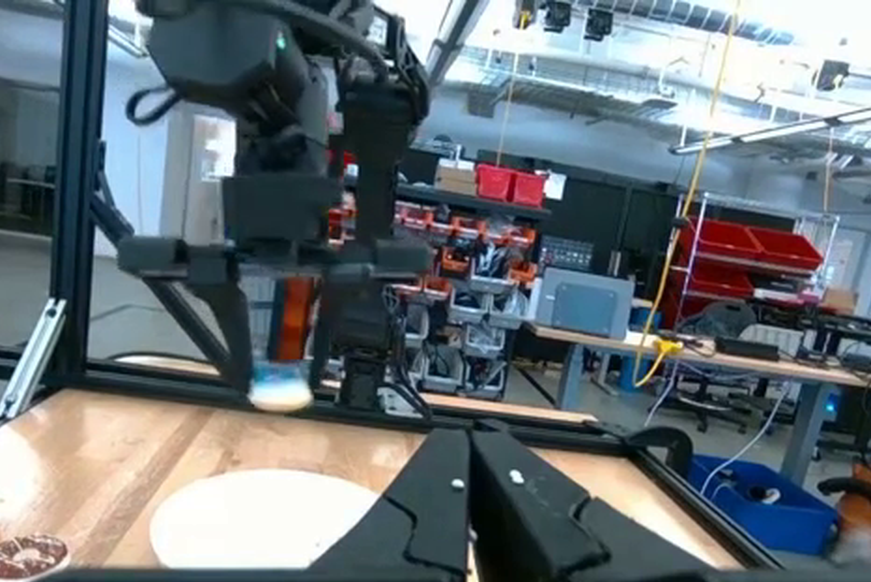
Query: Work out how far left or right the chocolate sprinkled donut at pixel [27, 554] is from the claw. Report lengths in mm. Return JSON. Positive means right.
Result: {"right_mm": -259}
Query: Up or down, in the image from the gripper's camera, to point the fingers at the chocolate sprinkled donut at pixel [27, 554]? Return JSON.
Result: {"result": "down"}
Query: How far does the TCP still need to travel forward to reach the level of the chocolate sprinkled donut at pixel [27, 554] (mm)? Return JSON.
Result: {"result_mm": 218}
